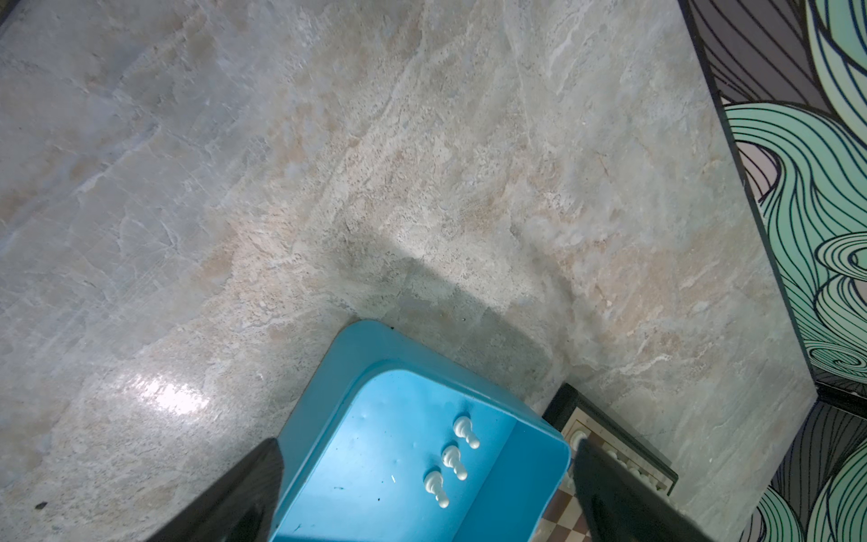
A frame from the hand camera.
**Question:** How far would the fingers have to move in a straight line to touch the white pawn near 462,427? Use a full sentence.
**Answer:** The distance separating the white pawn near 462,427 from the fingertips is 6.4 in.

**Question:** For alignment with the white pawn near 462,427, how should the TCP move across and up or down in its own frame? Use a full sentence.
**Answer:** The in-plane displacement from the gripper axis to the white pawn near 462,427 amounts to 1.2 in to the right and 4.7 in down.

